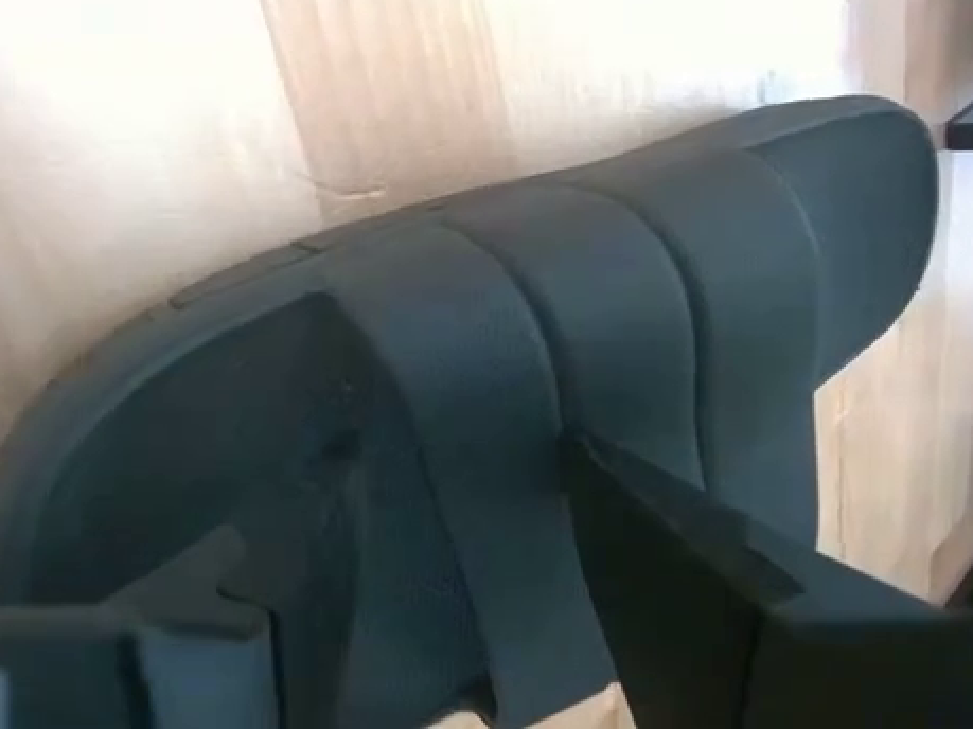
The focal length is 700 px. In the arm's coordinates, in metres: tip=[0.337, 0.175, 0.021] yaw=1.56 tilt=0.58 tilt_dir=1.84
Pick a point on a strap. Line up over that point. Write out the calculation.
Strap: at (473, 369)
Going straight down, the gripper lands at: (483, 463)
Gap right in the image ~ -0.003 m
Gap up in the image ~ 0.016 m
Image right, in the arm's axes = (cos(yaw), sin(yaw)) = (cos(1.56), sin(1.56)) = (0.011, 1.000)
Image up, in the arm's axes = (-sin(yaw), cos(yaw)) = (-1.000, 0.011)
Move = gap right * image right + gap up * image up = -0.003 * (0.011, 1.000) + 0.016 * (-1.000, 0.011) = (-0.016, -0.003) m
Goal = tip + move = (0.337, 0.175) + (-0.016, -0.003) = (0.321, 0.172) m
Length of the move = sqrt((-0.016)**2 + (-0.003)**2) = 0.016 m
Lined up to begin with (within 0.02 m)? 0.016 < 0.02, so yes
